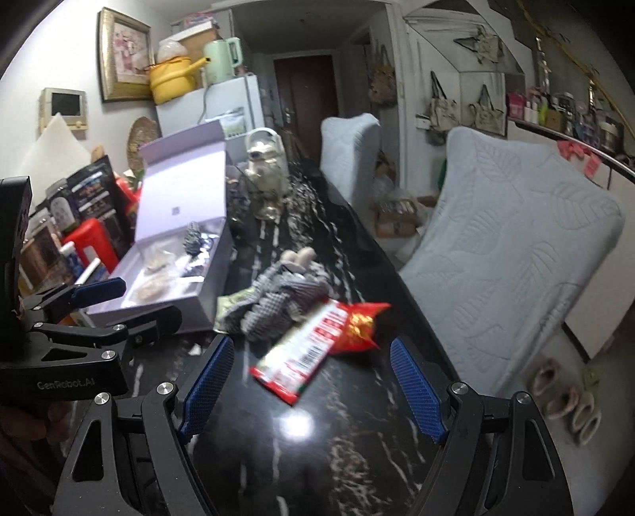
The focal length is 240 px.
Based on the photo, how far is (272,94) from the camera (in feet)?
10.008

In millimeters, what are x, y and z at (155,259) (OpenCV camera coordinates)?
(-320, -23, 423)

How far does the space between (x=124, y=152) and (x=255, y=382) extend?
1055 mm

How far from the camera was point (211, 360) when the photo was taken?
9.1 centimetres

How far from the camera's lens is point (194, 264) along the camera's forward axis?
36.4 centimetres

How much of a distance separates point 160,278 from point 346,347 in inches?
14.46

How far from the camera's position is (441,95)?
144.0cm

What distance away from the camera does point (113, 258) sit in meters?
0.400

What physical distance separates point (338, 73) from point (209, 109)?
3.202 m

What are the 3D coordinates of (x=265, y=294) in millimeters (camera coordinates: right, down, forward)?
(-52, 26, 261)

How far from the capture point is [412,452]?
0.152 m

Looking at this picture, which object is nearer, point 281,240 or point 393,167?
point 281,240

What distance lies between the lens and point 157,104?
0.792 m

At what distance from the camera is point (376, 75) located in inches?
66.38

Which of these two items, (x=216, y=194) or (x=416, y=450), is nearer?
(x=416, y=450)

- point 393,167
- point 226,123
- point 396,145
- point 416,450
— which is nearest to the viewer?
point 416,450

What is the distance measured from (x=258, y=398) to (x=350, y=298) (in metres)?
0.169

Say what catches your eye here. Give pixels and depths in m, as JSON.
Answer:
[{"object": "open lilac box", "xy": [175, 254], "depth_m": 0.445}, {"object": "red snack packet", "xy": [314, 349], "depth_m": 0.245}]
